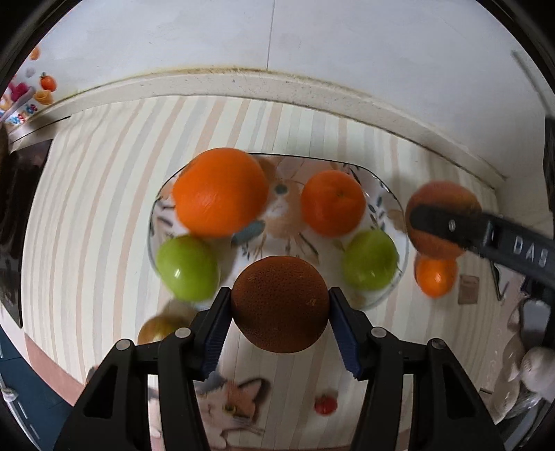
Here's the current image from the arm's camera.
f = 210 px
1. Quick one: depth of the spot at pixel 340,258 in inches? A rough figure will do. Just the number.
9
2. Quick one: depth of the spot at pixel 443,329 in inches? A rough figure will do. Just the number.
9
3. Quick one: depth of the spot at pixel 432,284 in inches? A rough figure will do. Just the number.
8
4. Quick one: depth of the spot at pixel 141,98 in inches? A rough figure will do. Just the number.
10
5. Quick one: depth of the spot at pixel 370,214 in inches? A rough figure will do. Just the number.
9
